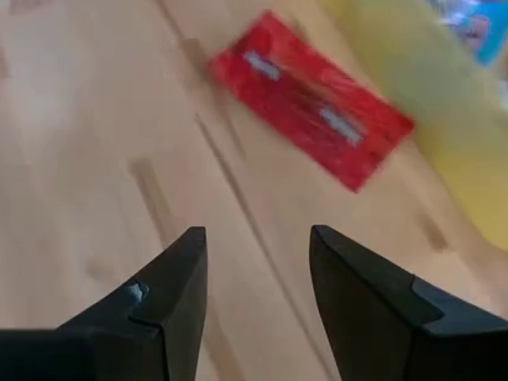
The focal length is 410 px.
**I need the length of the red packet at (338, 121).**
10.9 centimeters

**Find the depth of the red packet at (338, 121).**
22.0 centimeters

